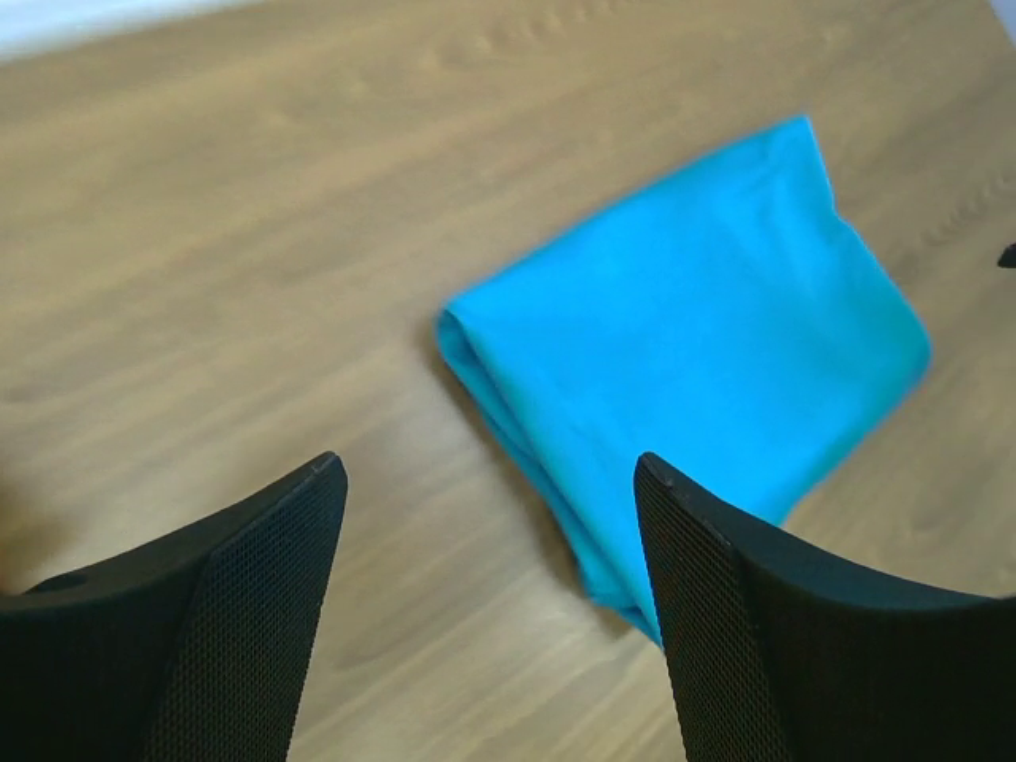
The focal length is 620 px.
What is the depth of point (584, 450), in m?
0.285
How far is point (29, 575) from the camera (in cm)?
23.9
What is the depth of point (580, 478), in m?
0.281
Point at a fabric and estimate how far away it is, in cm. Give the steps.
Position in the image: (715, 326)
Edge pixels: (608, 210), (788, 509)
Size in pixels = sqrt((788 - 608)^2 + (509 - 210)^2) = 349 px
Real size ≈ 18.2 cm
Distance from the camera = focal length * real size / size in pixels = 620 * 18.2 / 349 = 32.3 cm
